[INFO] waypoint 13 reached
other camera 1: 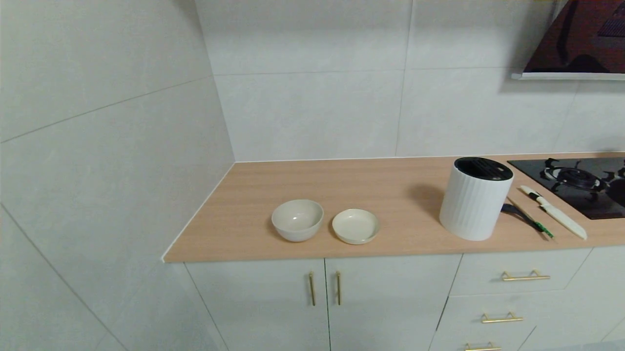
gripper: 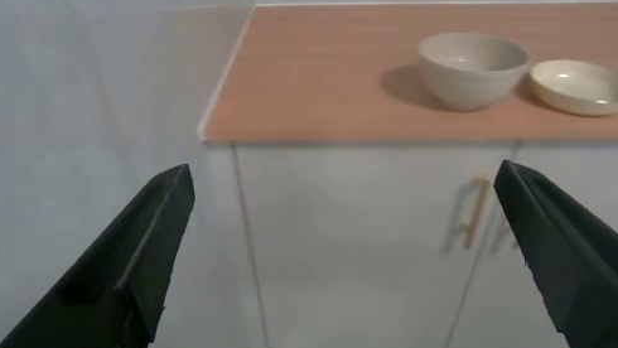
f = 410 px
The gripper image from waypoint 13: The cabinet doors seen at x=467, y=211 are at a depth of 23.5 in.
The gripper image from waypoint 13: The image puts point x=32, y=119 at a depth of 8.2 in.
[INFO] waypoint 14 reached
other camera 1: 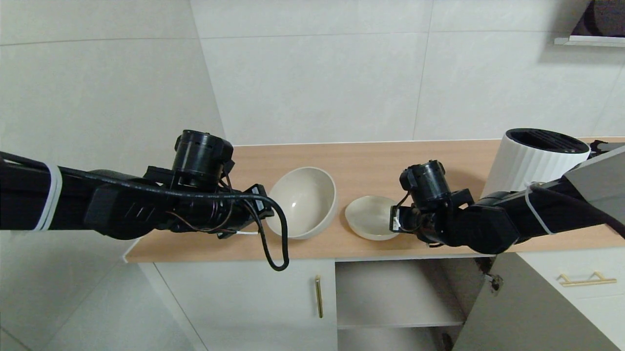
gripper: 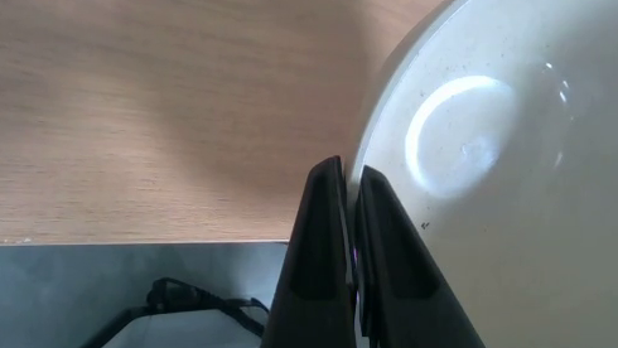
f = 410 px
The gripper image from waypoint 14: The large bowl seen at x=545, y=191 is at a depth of 6.5 in.
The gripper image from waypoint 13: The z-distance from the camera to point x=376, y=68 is 25.9 in.
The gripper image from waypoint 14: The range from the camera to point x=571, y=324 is 5.8 in.
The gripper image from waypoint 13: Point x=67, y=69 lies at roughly 9.2 in from the camera.
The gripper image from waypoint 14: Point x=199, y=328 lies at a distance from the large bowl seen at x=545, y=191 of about 29.3 in.
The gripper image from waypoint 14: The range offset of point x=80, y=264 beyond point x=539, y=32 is 25.5 in.
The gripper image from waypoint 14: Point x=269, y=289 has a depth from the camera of 38.4 in.
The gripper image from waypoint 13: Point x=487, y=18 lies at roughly 34.1 in from the camera.
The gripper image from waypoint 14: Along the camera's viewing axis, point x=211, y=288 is 35.4 in out.
